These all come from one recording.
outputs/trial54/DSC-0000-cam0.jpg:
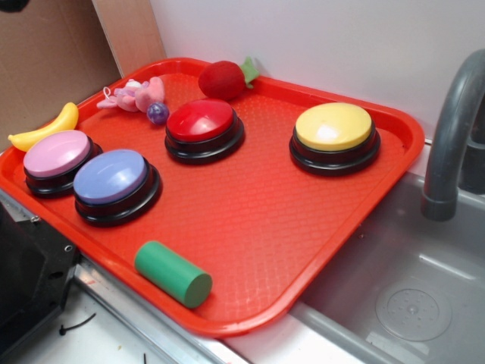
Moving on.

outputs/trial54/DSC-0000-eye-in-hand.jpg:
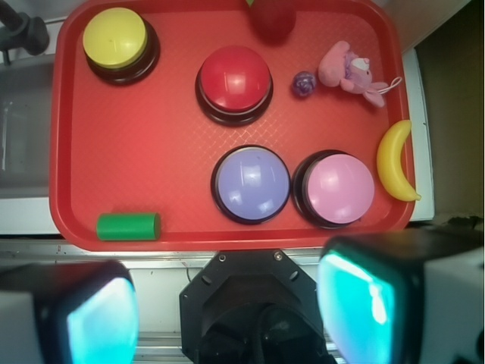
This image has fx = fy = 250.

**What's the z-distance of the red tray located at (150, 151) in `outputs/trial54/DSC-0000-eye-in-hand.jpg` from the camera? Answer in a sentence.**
The red tray located at (150, 151) in `outputs/trial54/DSC-0000-eye-in-hand.jpg` appears at a camera distance of 29 cm.

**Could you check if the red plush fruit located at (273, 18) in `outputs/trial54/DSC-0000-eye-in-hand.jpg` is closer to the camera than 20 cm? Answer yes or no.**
No

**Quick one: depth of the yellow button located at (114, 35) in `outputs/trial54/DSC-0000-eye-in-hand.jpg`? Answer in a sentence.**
The estimated depth of the yellow button located at (114, 35) in `outputs/trial54/DSC-0000-eye-in-hand.jpg` from the camera is 26 cm.

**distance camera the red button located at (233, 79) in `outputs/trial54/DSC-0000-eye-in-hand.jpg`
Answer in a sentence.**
The red button located at (233, 79) in `outputs/trial54/DSC-0000-eye-in-hand.jpg` is at a depth of 25 cm.

